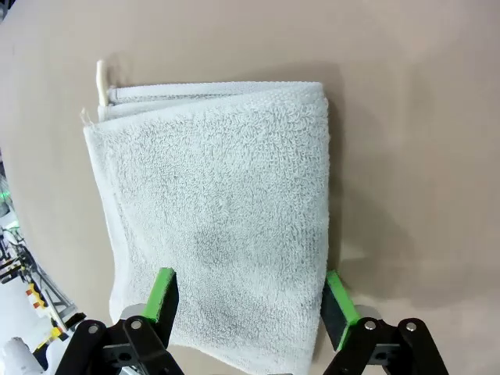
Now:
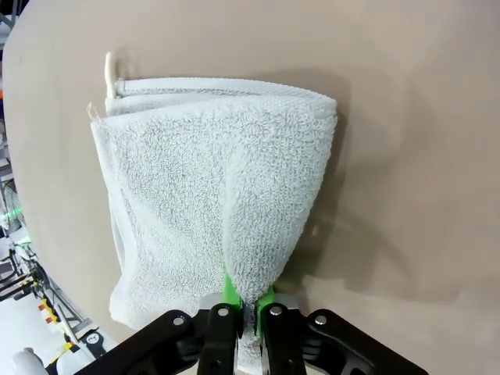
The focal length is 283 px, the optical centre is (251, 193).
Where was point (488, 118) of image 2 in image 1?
[472, 163]
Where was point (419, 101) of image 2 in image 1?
[406, 142]
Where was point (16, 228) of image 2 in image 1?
[4, 212]
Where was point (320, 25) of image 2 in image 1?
[314, 56]
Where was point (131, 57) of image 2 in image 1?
[123, 65]
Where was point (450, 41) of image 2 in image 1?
[444, 84]
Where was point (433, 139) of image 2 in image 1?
[416, 179]
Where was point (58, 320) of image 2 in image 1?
[45, 305]
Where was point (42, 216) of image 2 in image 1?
[32, 207]
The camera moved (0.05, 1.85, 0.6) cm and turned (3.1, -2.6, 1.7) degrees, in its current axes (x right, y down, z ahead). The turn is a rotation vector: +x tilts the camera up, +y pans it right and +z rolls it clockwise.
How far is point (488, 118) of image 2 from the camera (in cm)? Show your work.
Match in image 1: (472, 163)
Lens distortion: too large to triangulate
Estimated depth ≈ 7.6 cm
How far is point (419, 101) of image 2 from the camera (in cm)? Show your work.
Match in image 1: (406, 142)
Lens distortion: too large to triangulate
Estimated depth ≈ 9.0 cm
